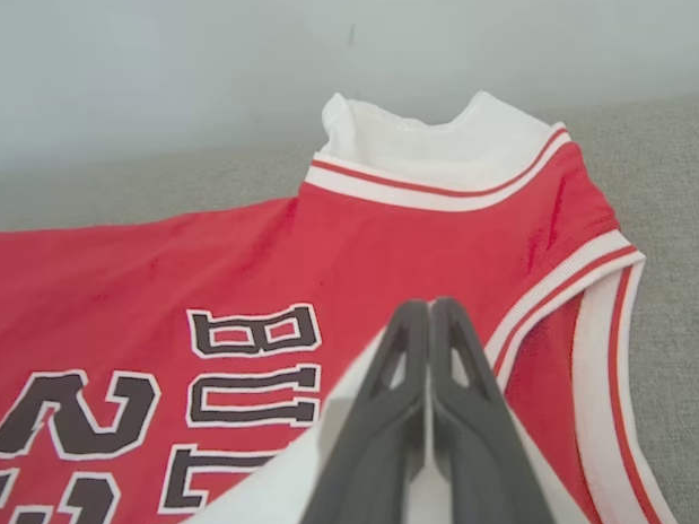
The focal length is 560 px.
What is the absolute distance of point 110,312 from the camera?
309 mm

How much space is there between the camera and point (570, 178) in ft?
0.818

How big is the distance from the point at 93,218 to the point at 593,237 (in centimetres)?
31.0

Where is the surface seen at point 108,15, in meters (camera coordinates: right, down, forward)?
(-0.197, -0.206, 0.514)

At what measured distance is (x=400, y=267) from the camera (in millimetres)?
265

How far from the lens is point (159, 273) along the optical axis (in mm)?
316

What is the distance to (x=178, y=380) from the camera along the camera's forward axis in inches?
10.32

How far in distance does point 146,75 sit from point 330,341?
403 millimetres

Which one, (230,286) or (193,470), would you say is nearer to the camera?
(193,470)

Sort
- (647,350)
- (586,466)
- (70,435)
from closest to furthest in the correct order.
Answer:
(586,466)
(647,350)
(70,435)

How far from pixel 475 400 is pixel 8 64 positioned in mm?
631

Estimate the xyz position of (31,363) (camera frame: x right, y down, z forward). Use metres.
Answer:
(-0.156, 0.051, 0.300)

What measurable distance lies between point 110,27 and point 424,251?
0.396 meters

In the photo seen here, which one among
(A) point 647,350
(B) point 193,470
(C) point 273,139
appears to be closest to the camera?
(A) point 647,350

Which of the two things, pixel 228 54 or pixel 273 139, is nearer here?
pixel 228 54

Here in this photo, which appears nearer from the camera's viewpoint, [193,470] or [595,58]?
[193,470]

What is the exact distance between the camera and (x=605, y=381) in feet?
0.645

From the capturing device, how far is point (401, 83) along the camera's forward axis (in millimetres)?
493

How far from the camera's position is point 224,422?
23.7 centimetres

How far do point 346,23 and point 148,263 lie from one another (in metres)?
0.264

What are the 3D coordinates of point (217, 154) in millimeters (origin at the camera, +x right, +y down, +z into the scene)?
(-91, -76, 419)

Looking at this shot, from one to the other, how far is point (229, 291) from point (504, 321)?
0.460 ft

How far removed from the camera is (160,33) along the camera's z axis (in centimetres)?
51.4
